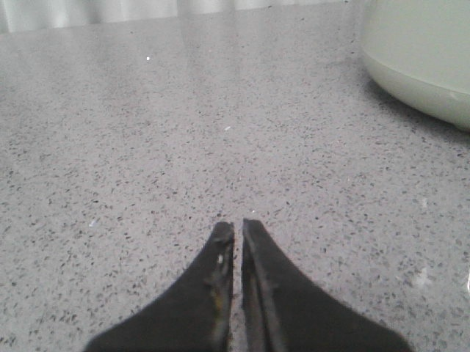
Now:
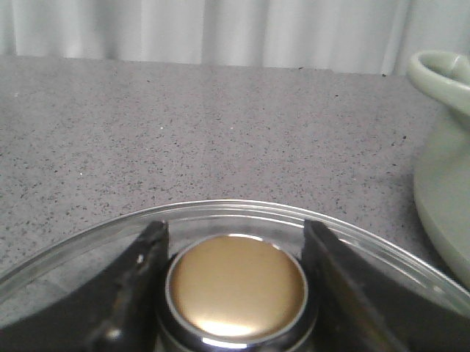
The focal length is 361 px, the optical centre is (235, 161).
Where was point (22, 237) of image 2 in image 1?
[44, 129]
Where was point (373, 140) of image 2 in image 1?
[335, 41]
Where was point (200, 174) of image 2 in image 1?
[185, 80]
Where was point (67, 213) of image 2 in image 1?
[77, 113]
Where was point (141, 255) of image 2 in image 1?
on the gripper
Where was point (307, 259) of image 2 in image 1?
on the gripper
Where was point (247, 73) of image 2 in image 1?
[221, 16]
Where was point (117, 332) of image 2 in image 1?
on the gripper
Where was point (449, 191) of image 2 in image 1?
[377, 23]
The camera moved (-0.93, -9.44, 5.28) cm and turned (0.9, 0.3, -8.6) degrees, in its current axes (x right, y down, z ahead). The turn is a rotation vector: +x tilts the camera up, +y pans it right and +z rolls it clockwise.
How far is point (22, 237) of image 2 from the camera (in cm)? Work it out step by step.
Same point in image 1: (44, 129)
Lens distortion: small
With the camera's turn undone = (44, 129) rotated by (-0.9, -0.3, 8.6) degrees = (48, 106)
Shift in y = 106 - 237 = -131 px
Pixels from centre = 106 - 161 = -55 px
Depth = (focal length · move down - pixels from centre · move ahead) / shift = (361 · (-9.44) - (-55) · 5.28) / (-131) = (-3407.84 - (-290.4)) / (-131) = -3117.44 / (-131) = 23.8 cm
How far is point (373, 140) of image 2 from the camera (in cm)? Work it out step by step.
Same point in image 1: (335, 41)
Lens distortion: small
With the camera's turn undone = (335, 41) rotated by (-0.9, -0.3, 8.6) degrees = (349, 63)
Shift in y = 63 - 140 = -77 px
Pixels from centre = 63 - 161 = -98 px
Depth = (focal length · move down - pixels from centre · move ahead) / shift = (361 · (-9.44) - (-98) · 5.28) / (-77) = (-3407.84 - (-517.44)) / (-77) = -2890.4 / (-77) = 37.5 cm
